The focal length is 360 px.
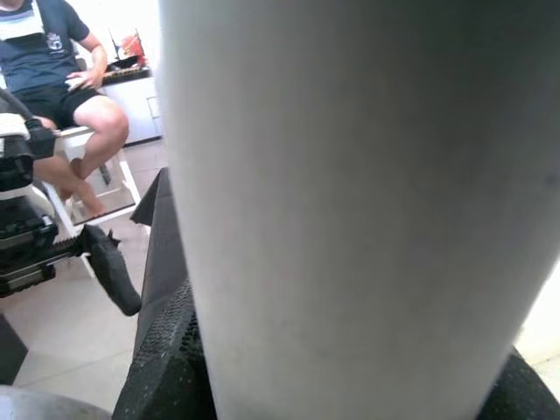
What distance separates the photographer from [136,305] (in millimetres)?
256

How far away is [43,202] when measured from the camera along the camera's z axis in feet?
0.783

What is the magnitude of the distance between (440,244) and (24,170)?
0.254 metres

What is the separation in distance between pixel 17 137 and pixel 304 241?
24.2 centimetres

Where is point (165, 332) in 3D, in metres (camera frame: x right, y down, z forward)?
(-0.022, 0.024, 0.067)

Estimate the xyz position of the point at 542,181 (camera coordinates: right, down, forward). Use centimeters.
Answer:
(3.4, -0.3, 4.6)

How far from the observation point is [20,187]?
0.738ft

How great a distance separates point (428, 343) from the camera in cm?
5.5

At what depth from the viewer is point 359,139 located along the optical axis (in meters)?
0.042

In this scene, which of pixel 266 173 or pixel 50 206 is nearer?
pixel 266 173

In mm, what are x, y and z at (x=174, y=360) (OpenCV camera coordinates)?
(-19, 28, 63)

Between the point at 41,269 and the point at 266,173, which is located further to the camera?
the point at 41,269

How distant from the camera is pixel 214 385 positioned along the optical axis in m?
0.065

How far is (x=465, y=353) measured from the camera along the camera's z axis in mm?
58

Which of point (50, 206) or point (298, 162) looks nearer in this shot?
point (298, 162)

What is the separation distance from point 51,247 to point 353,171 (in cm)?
26.2

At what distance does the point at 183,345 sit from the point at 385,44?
0.059 m

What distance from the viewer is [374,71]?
0.039 metres

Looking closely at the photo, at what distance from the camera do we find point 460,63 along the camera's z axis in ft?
0.129

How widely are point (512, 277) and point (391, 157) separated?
0.095 ft
